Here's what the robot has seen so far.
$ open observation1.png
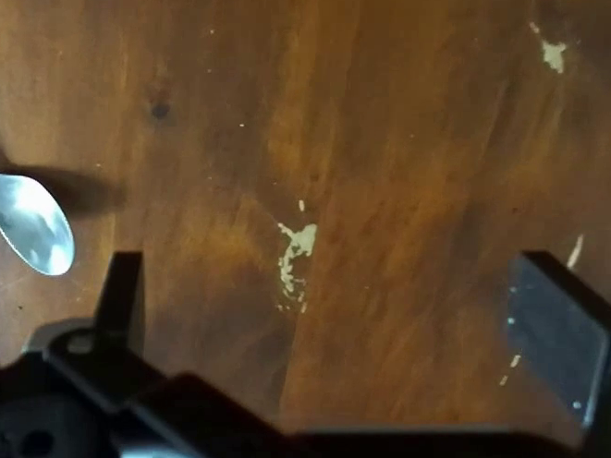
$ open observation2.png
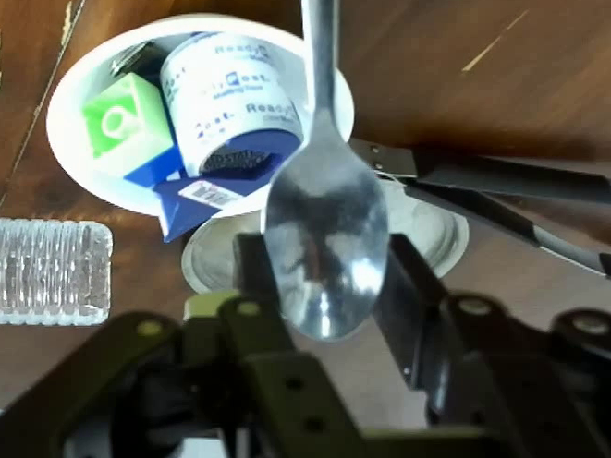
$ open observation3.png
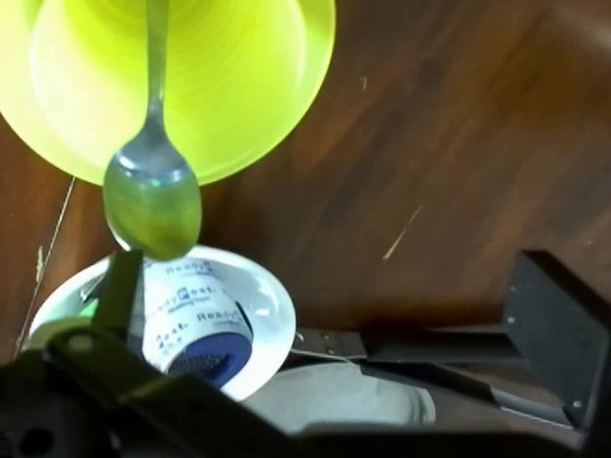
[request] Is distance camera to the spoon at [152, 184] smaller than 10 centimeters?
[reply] no
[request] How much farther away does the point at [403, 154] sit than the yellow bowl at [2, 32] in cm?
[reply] around 13.8 centimeters
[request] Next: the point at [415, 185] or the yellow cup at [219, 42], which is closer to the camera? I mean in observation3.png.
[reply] the yellow cup at [219, 42]
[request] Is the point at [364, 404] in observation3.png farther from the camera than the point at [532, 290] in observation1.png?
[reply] yes
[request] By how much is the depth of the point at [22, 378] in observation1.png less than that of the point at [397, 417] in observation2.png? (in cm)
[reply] 78.3 centimeters
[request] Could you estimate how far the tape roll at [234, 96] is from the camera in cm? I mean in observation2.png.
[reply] around 26.4 centimeters
